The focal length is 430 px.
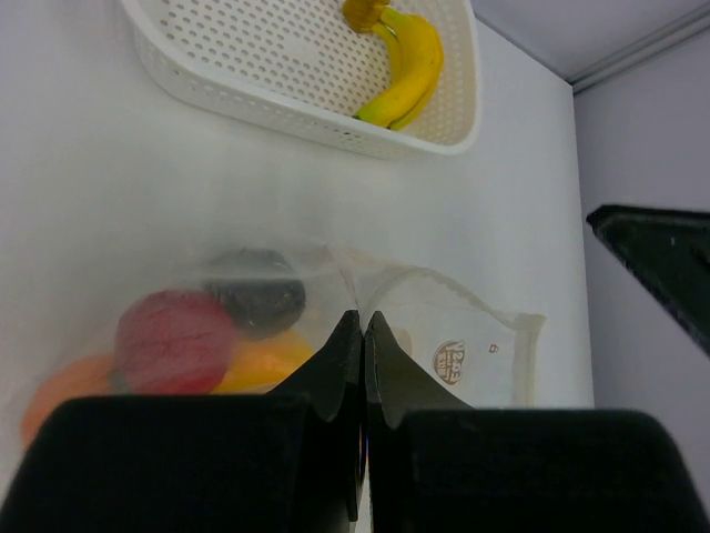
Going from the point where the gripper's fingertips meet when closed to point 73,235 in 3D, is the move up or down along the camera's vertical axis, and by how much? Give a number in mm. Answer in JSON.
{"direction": "up", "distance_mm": 42}

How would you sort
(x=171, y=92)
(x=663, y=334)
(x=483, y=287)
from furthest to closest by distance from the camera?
(x=663, y=334) → (x=483, y=287) → (x=171, y=92)

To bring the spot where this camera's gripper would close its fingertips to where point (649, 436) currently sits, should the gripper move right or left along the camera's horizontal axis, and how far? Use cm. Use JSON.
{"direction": "right", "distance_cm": 2.1}

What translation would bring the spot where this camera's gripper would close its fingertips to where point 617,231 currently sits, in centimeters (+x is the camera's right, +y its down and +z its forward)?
(11.1, -3.5, 3.8)

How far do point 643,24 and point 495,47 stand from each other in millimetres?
244

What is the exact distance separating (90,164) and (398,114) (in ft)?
0.89

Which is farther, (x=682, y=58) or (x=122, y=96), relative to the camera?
(x=682, y=58)

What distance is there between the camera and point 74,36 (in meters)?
0.33

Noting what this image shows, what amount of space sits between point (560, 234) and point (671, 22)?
37.3cm

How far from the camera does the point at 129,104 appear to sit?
13.54 inches

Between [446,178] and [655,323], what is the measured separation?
39.9 cm

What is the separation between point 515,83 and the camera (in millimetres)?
672

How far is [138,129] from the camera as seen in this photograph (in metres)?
0.34

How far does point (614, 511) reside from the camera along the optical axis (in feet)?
0.10

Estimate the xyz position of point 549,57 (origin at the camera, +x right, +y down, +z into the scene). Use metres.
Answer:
(0.325, -0.361, 0.738)

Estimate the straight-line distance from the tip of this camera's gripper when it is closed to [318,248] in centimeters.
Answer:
27.9

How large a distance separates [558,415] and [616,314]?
0.77m

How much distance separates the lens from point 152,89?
35.6cm

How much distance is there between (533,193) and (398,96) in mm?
326

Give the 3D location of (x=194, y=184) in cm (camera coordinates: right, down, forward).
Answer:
(-14.0, -6.9, 36.4)

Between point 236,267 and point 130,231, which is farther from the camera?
point 236,267

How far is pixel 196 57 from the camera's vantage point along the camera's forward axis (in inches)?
14.93

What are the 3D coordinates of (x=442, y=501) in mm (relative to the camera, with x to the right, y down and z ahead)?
(6, 16, 29)

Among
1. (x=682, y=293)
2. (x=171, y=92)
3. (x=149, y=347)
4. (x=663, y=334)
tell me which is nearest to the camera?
(x=682, y=293)

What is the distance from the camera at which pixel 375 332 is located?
0.12 m

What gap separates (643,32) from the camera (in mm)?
690

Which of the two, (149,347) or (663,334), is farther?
(663,334)
